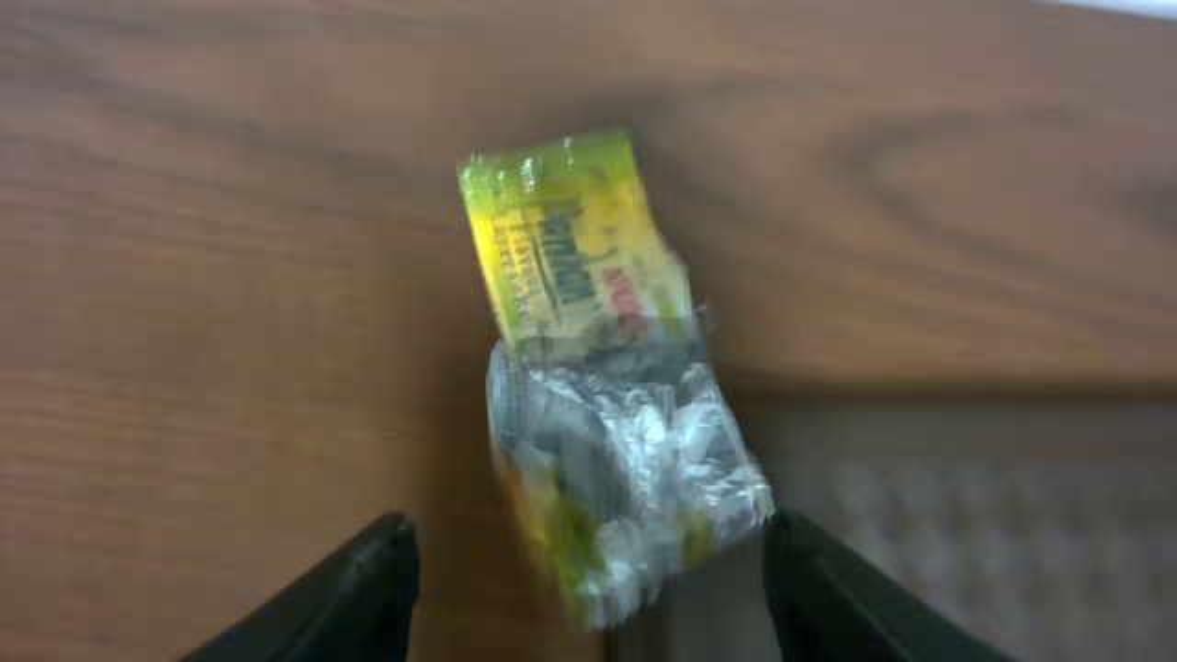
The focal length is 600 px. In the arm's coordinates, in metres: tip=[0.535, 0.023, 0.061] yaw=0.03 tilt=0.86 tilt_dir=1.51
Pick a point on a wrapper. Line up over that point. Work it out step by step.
Wrapper: at (639, 493)
Where the gripper would land: (569, 554)
Gap right in the image ≈ 0.015 m
Gap up in the image ≈ 0.013 m
Image right, in the arm's axes = (cos(yaw), sin(yaw)) = (cos(0.03), sin(0.03)) = (1.000, 0.030)
Image up, in the arm's axes = (-sin(yaw), cos(yaw)) = (-0.030, 1.000)
Move = gap right × image right + gap up × image up = 0.015 × (1.000, 0.030) + 0.013 × (-0.030, 1.000) = (0.015, 0.013) m
Target = tip + move = (0.535, 0.023) + (0.015, 0.013) = (0.550, 0.036) m
Distance to move = √(0.015² + 0.013²) = 0.01985 m
Lined up before the move (within 0.02 m)? 0.01985 < 0.02, so yes
